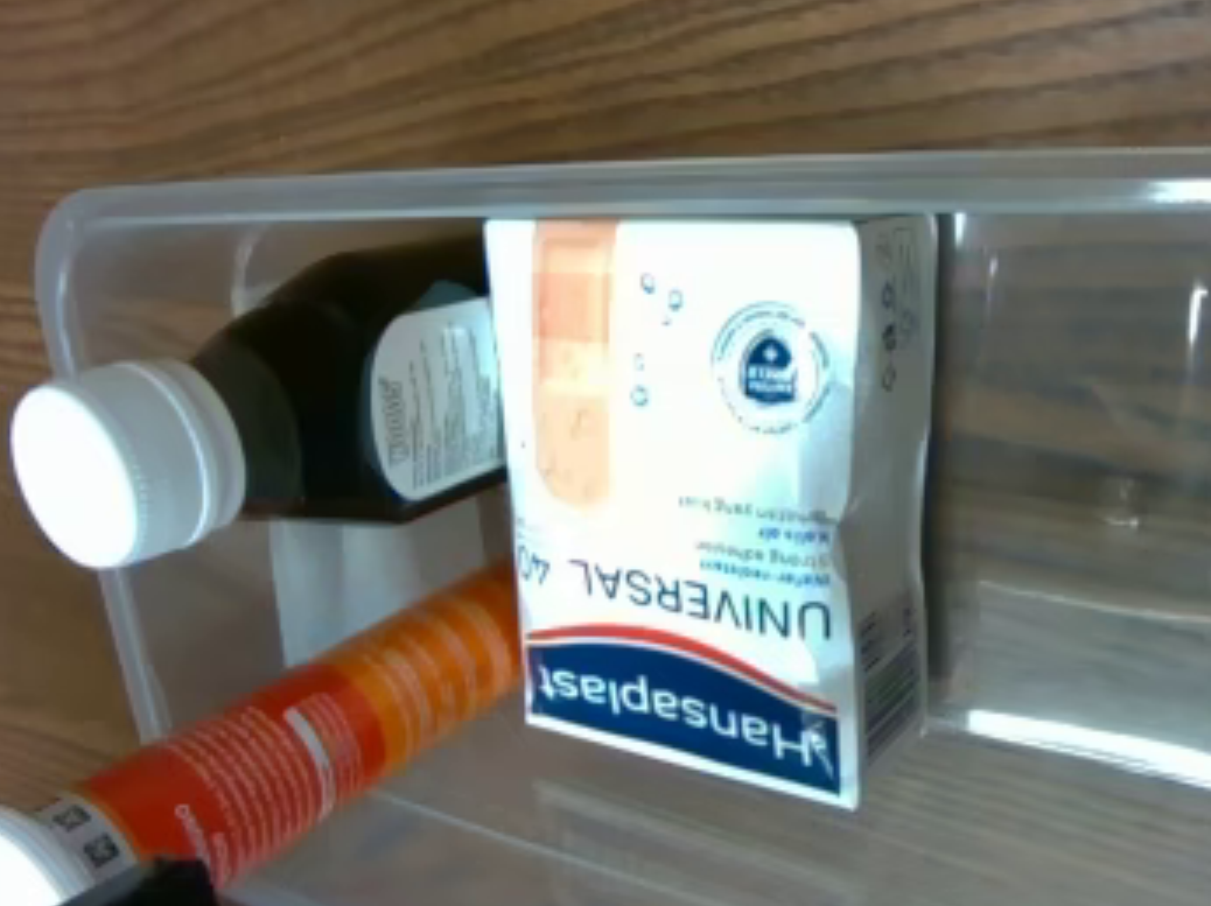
Is the white cap near [120, 428] over 15 millimeters across?
=> yes
Horizontal centring check: should the white cap near [120, 428] move left or right, with the camera held still?
=> right
